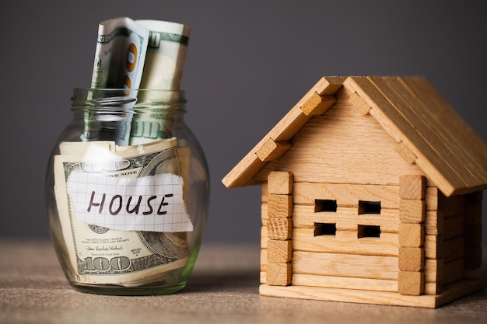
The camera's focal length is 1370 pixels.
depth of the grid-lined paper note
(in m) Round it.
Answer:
roughly 0.69 m
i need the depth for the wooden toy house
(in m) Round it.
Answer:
roughly 0.69 m
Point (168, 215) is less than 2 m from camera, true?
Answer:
yep
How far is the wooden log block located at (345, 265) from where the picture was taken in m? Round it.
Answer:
roughly 0.70 m
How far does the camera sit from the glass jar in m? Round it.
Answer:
roughly 0.69 m
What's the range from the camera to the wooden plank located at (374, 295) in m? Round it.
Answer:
roughly 0.69 m
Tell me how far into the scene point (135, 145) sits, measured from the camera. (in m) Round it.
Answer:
roughly 0.69 m
